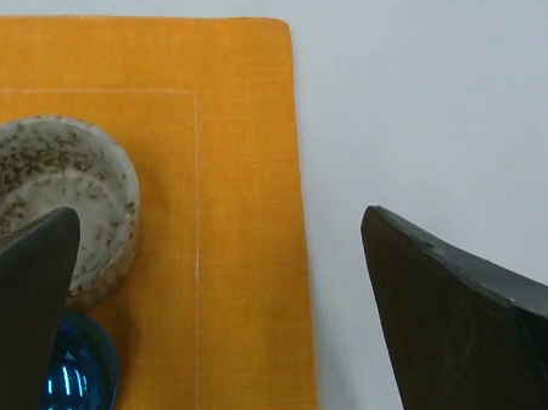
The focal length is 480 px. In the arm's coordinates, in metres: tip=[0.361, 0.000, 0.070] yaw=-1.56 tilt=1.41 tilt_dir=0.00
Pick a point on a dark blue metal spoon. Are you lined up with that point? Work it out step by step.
Dark blue metal spoon: pixel (82, 380)
Where the gripper would land, going straight down: (216, 271)
Gap right in the image: about -0.043 m
Gap up in the image: about -0.043 m
Image right, in the arm's axes = (cos(yaw), sin(yaw)) = (cos(-1.56), sin(-1.56)) = (0.011, -1.000)
Image up, in the arm's axes = (-sin(yaw), cos(yaw)) = (1.000, 0.011)
Move = gap right * image right + gap up * image up = -0.043 * (0.011, -1.000) + (-0.043) * (1.000, 0.011) = (-0.043, 0.043) m
New position = tip + move = (0.361, 0.000) + (-0.043, 0.043) = (0.318, 0.043) m
Distance to move = sqrt((-0.043)^2 + 0.043^2) = 0.061 m
Lined up (within 0.02 m)? 0.061 >= 0.02, so no
